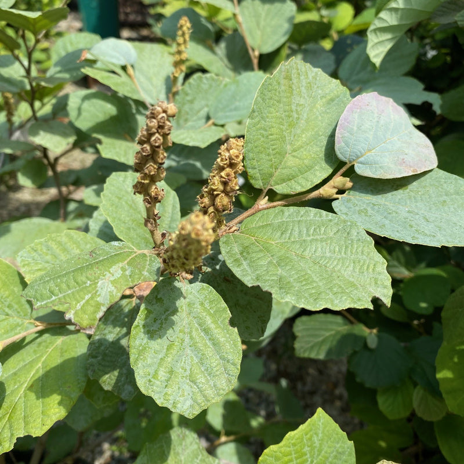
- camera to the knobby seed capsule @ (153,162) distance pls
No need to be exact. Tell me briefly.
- Looks like 0.20m.
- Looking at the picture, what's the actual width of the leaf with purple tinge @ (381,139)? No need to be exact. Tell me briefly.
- Roughly 0.03m.
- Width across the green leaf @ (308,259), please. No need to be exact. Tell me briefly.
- I'd estimate 0.03m.
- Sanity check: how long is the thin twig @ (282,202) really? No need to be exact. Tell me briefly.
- 0.05m or so.
